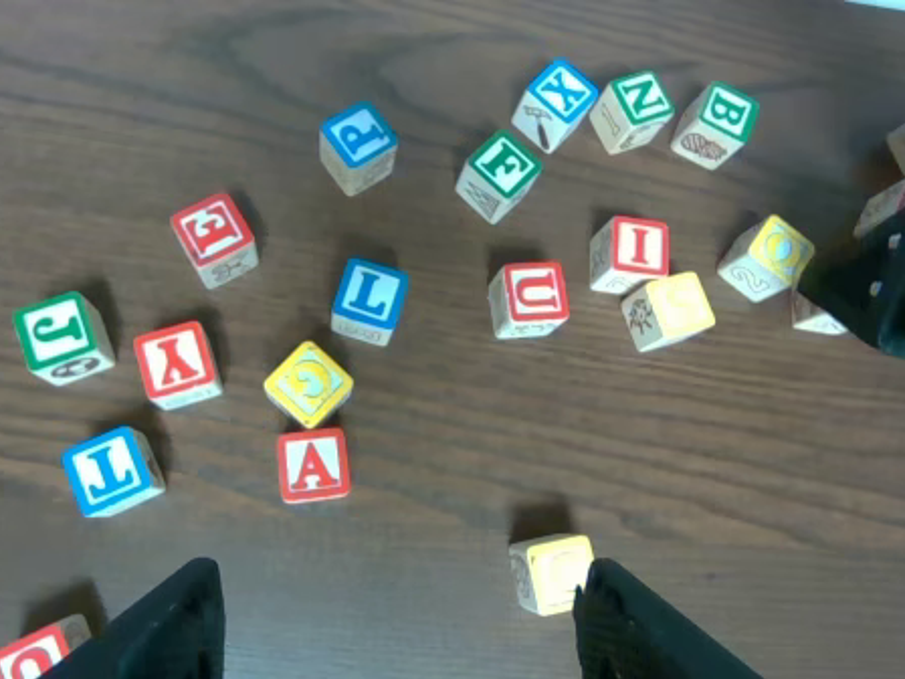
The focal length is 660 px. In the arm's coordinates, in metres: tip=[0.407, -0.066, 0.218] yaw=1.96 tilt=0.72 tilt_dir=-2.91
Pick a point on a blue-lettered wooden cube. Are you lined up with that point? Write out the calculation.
Blue-lettered wooden cube: pixel (358, 138)
Where the gripper would land if lowered vertically: (326, 554)
Offset right in the picture ≈ 0.007 m
Offset up in the picture ≈ 0.201 m
Picture right, in the arm's axes = (cos(yaw), sin(yaw)) = (cos(1.96), sin(1.96)) = (-0.379, 0.925)
Picture up, in the arm's axes = (-sin(yaw), cos(yaw)) = (-0.925, -0.379)
Move = offset right * picture right + offset up * picture up = 0.007 * (-0.379, 0.925) + 0.201 * (-0.925, -0.379) = (-0.189, -0.070) m
Target = tip + move = (0.407, -0.066) + (-0.189, -0.070) = (0.218, -0.136) m
Length of the move = sqrt((-0.189)^2 + (-0.070)^2) = 0.202 m
Lined up (within 0.02 m)? 0.202 >= 0.02, so no
